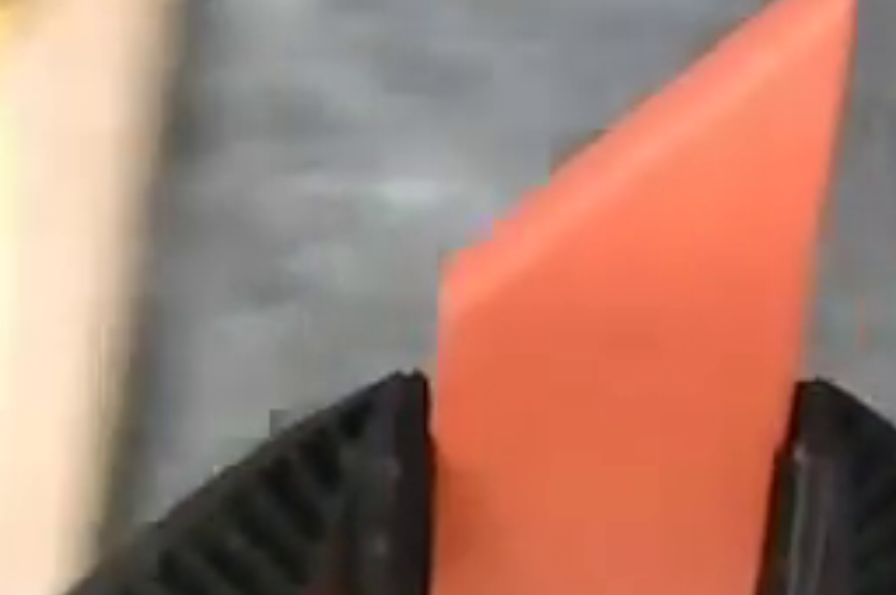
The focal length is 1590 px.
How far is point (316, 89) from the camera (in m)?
0.15
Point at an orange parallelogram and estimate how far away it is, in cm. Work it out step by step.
Location: (624, 327)
Opposite edges: (437, 378), (782, 434)
Size in pixels = sqrt((782 - 437)^2 + (434 - 378)^2) = 350 px
Physical size ≈ 2.6 cm
Depth = focal length * physical size / size in pixels = 1590 * 2.6 / 350 = 11.8 cm
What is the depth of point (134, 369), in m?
0.15
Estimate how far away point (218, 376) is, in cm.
15.5
